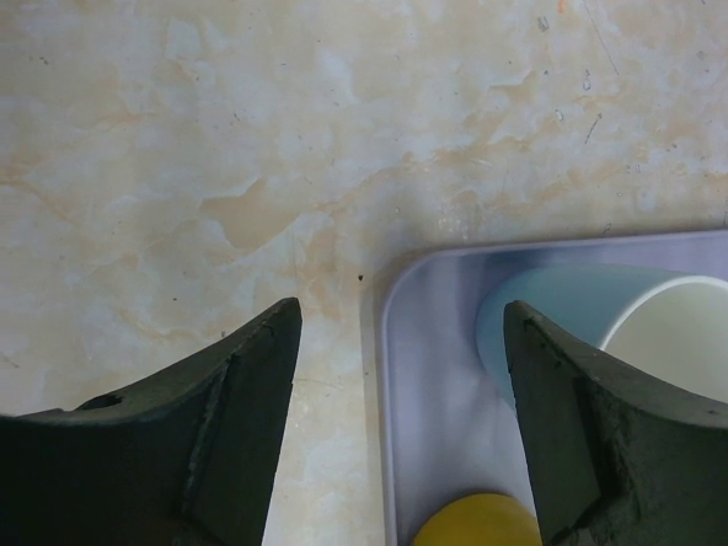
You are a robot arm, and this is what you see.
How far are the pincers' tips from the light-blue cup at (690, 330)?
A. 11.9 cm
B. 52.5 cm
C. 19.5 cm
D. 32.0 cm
A.
